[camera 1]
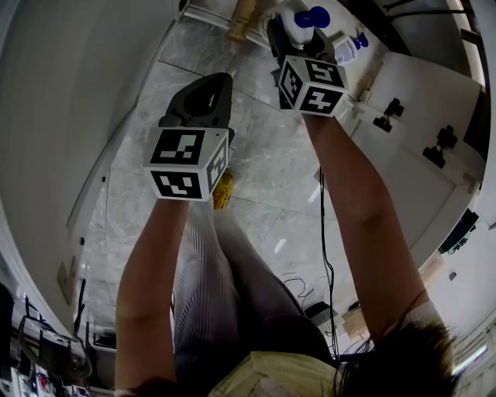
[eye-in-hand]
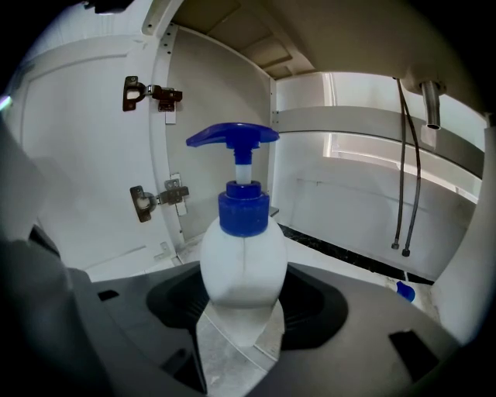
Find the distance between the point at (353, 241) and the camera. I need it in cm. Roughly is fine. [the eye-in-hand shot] Approx. 35 cm
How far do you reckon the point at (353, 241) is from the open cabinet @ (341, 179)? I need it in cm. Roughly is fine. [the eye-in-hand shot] Approx. 24 cm
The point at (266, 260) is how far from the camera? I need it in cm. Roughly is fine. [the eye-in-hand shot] Approx. 6 cm
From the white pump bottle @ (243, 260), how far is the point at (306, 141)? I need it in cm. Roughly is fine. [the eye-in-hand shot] Approx. 46 cm
